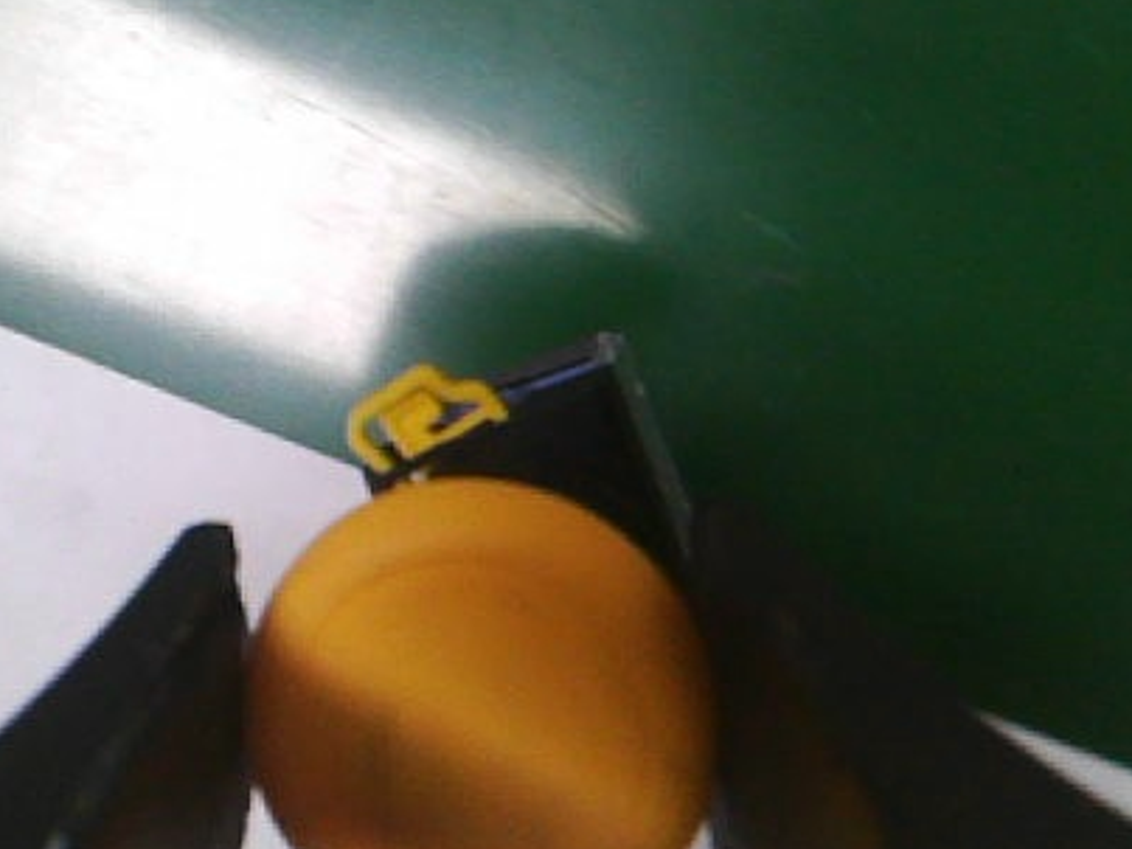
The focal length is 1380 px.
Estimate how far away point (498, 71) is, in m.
0.249
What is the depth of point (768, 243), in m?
0.246
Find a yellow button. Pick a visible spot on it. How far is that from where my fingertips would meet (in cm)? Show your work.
Where the fingertips would meet: pixel (491, 625), depth: about 11.7 cm
Yellow button: pixel (478, 707), depth: about 9.6 cm
Ahead = object depth - fingertip depth = 9.6 - 11.7 = -2.1 cm
Right of the fingertips: about -0.1 cm
Down from the fingertips: about 0.0 cm
Total distance = sqrt(ahead^2 + right^2 + down^2) = sqrt((-2.1)^2 + (-0.1)^2 + 0.0^2) = 2.1 cm
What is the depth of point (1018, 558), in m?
0.244
